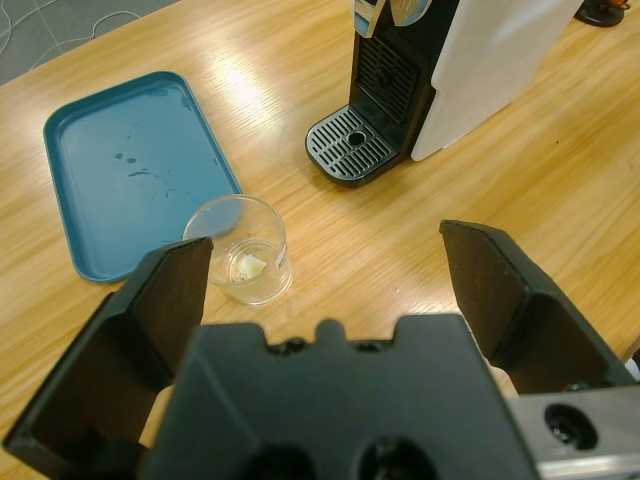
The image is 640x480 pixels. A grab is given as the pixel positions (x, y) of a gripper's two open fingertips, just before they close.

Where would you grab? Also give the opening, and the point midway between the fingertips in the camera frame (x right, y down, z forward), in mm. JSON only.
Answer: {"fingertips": [[35, 179], [82, 172]], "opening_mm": 52, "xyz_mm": [-291, -90, 318]}

